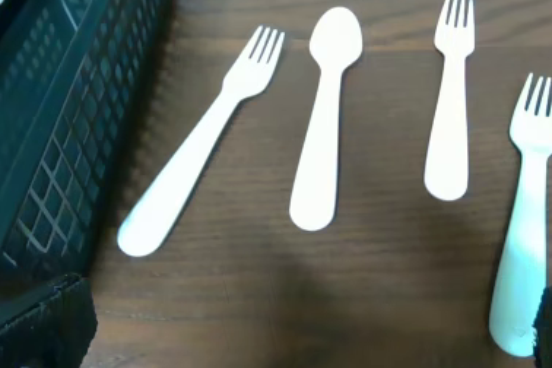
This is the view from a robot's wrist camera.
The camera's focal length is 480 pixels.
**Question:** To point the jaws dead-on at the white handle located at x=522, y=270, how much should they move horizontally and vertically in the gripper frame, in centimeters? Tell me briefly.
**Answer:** Go 9.7 centimeters to the right and 7.3 centimeters down.

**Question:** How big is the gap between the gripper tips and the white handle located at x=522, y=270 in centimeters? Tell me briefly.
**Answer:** Looks like 16.0 centimeters.

